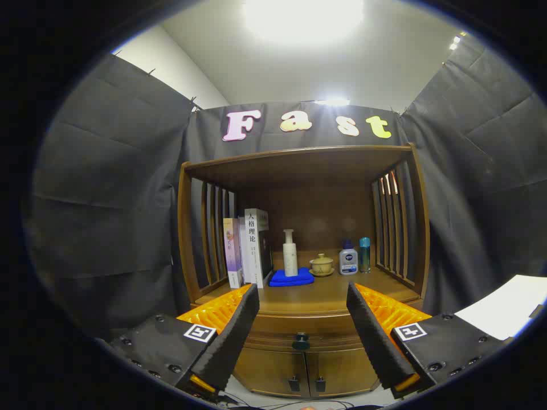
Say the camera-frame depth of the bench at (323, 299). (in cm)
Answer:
Close to 38.2 cm.
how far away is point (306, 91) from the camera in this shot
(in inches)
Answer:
Depth: 75.1 in.
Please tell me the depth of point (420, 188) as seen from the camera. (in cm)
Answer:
Point (420, 188) sits about 29.6 cm away.
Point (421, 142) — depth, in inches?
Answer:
Somewhere near 41.7 in.
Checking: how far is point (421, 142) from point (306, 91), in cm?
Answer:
It comes to 156.4 cm.
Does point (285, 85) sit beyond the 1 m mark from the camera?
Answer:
yes
